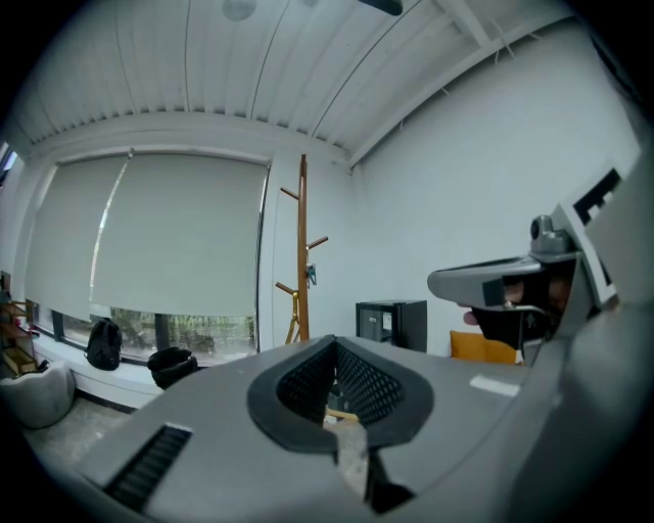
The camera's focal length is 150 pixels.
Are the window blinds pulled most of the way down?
Yes, they are.
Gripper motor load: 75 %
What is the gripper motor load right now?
75 %
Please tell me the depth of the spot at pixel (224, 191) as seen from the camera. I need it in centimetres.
129.9 cm
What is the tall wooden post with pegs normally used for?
It is normally used for hanging up things like coats, hats and bags.
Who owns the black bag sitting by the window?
I can't tell who owns the bag from a photo.
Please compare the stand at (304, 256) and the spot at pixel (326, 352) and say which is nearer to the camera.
the spot at pixel (326, 352)
